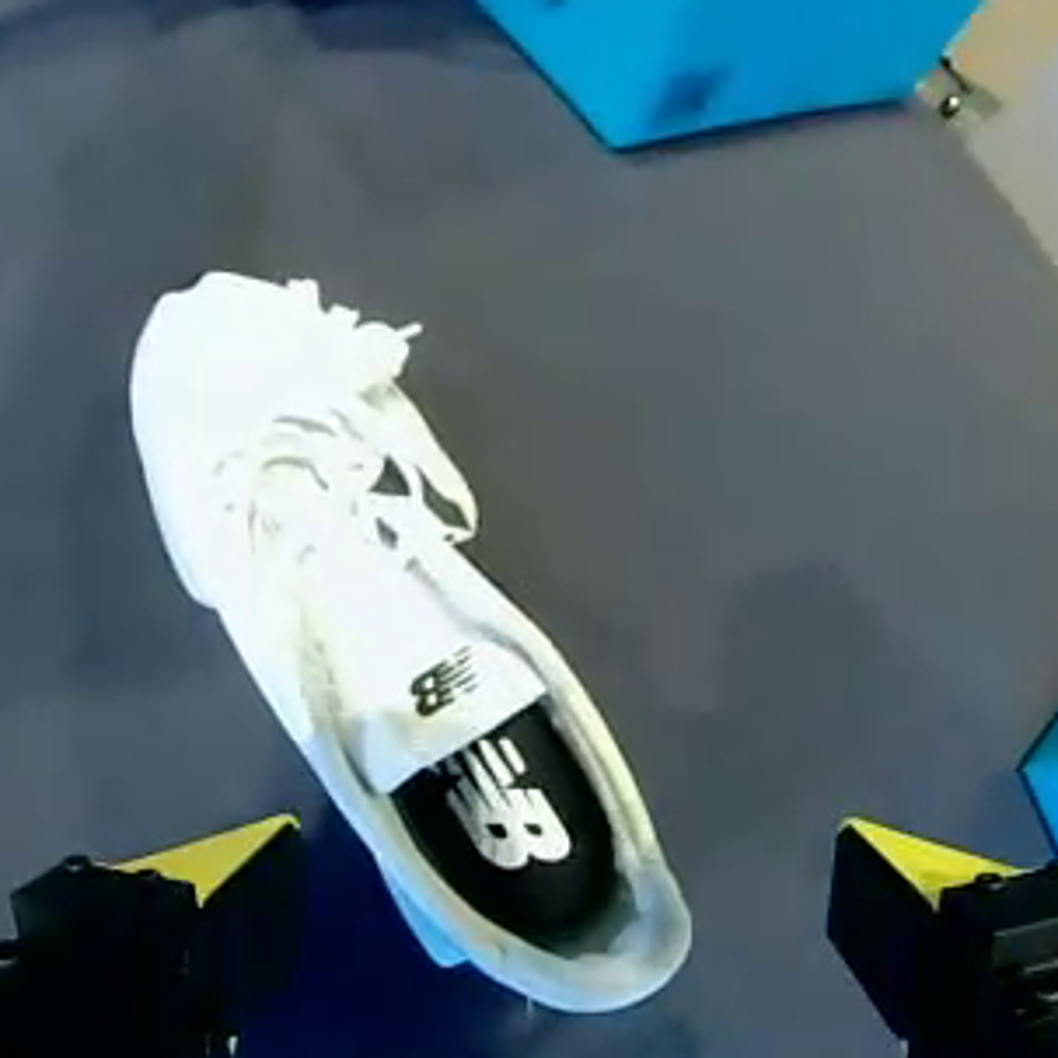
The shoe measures 7.0 centimetres across.
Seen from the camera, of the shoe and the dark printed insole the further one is the dark printed insole.
